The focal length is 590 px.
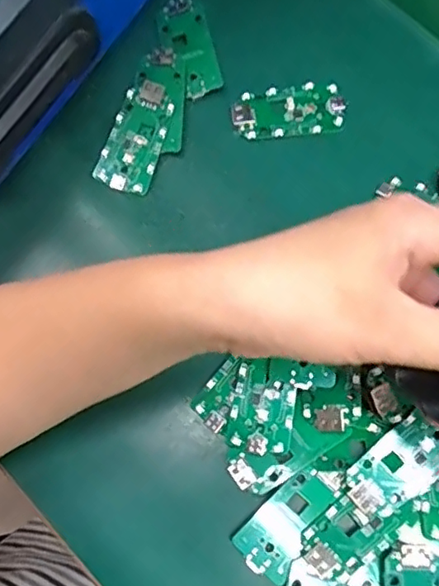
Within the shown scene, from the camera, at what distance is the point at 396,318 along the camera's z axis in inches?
7.55

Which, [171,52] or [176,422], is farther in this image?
[171,52]

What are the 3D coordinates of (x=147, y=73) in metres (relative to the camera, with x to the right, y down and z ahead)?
(-0.042, -0.128, 0.353)

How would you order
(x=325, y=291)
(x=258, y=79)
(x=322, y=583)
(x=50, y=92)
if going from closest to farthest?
1. (x=325, y=291)
2. (x=322, y=583)
3. (x=50, y=92)
4. (x=258, y=79)

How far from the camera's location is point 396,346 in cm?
19.4

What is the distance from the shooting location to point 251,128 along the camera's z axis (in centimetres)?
34.8

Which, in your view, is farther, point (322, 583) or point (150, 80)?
point (150, 80)

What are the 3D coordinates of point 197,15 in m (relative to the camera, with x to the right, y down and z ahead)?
(-0.013, -0.165, 0.366)

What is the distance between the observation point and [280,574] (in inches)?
10.77

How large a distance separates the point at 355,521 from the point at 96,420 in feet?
0.454

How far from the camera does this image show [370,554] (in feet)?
0.894

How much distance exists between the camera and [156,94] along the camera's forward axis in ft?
1.138

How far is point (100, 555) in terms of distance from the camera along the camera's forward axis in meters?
0.294

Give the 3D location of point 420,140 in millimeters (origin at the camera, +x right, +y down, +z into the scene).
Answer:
(114, -86, 344)

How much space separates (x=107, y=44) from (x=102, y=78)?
2.0cm

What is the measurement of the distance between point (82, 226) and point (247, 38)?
0.493ft

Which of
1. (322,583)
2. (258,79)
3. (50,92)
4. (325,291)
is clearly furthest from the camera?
(258,79)

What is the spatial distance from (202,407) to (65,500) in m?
0.085

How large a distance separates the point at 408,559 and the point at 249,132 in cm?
24.3

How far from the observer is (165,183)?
1.125 feet

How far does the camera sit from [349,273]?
193 millimetres

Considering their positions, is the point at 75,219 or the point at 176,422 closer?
the point at 176,422

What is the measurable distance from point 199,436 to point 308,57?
230 mm
